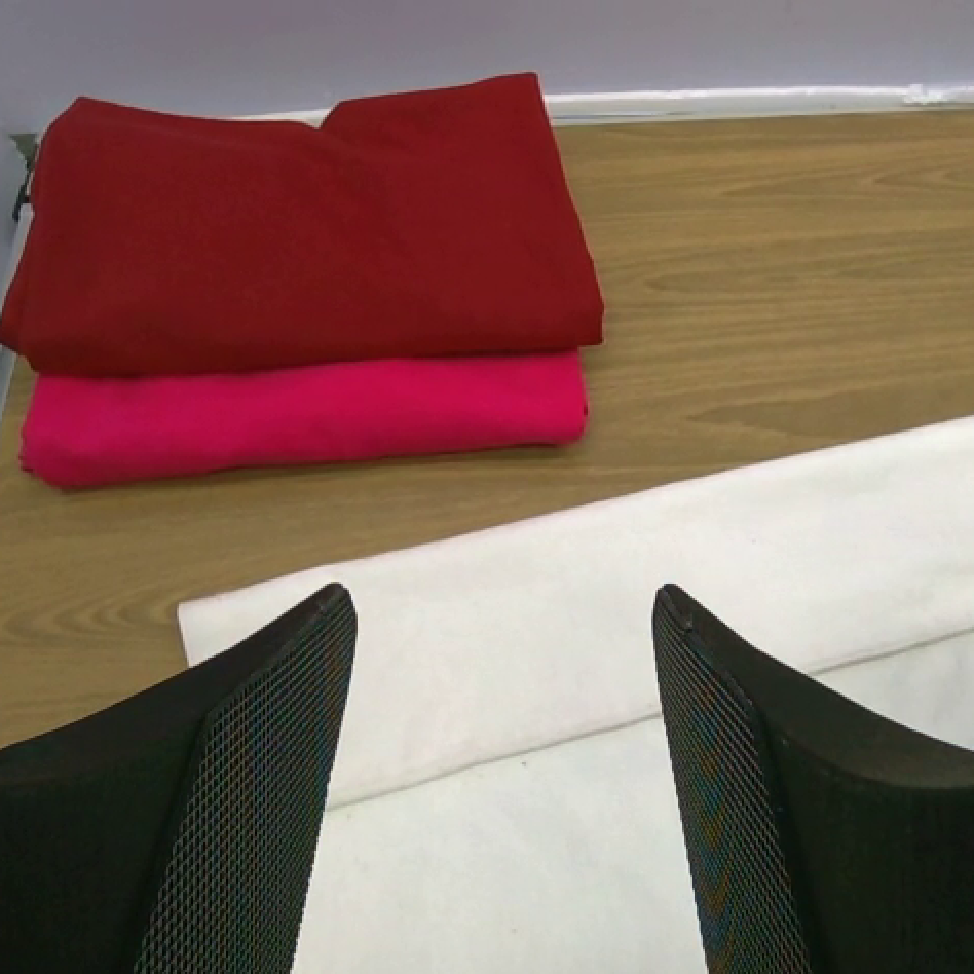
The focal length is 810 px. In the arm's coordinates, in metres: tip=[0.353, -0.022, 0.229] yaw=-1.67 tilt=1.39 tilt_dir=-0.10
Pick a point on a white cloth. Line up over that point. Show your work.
White cloth: at (890, 564)
Where the gripper would land: (510, 801)
Error right in the picture ≈ 0.178 m
Error up in the picture ≈ 0.105 m
Picture right, in the arm's axes = (cos(yaw), sin(yaw)) = (cos(-1.67), sin(-1.67)) = (-0.099, -0.995)
Picture up, in the arm's axes = (-sin(yaw), cos(yaw)) = (0.995, -0.099)
Move = error right × picture right + error up × picture up = 0.178 × (-0.099, -0.995) + 0.105 × (0.995, -0.099) = (0.087, -0.188) m
Target = tip + move = (0.353, -0.022) + (0.087, -0.188) = (0.440, -0.210) m
Length of the move = √(0.087² + (-0.188)²) = 0.207 m
Already lined up (within 0.02 m)? 0.207 ≥ 0.02, so no
